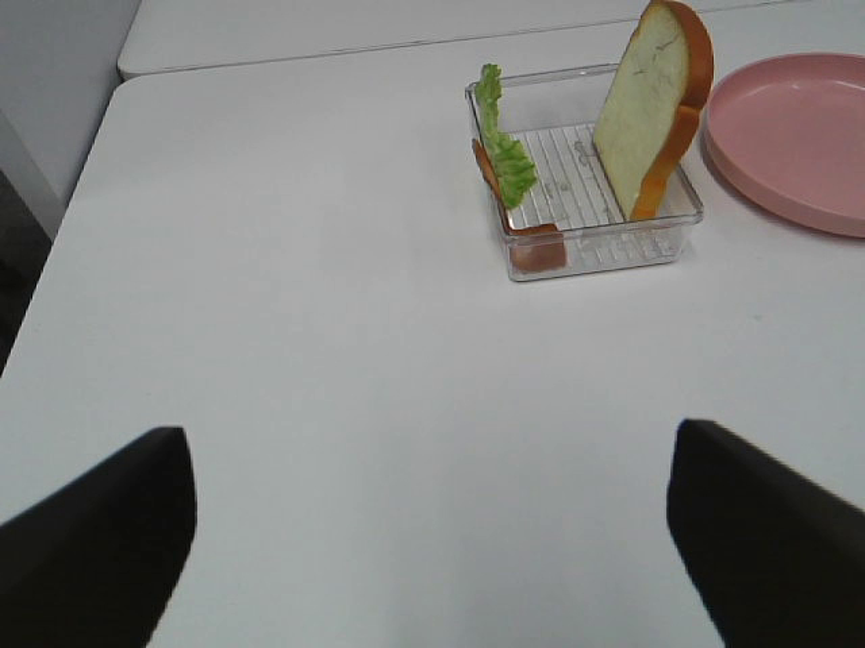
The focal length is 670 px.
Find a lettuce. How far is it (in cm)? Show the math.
Location: (511, 165)
Opposite edges: (482, 69), (523, 198)
Size in the image = √((523 − 482)² + (198 − 69)²) = 135 px
Real size ≈ 10.4 cm
Distance from the camera = focal length × real size / size in the image = 670 × 10.4 / 135 = 51.6 cm
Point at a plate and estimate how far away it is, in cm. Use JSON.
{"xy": [785, 118], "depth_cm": 56.4}
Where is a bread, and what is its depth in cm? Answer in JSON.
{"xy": [646, 124], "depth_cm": 46.7}
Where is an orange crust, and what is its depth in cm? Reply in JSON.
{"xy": [700, 60], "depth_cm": 41.4}
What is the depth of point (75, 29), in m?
0.630
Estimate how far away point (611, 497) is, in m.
0.366
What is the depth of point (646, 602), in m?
0.330
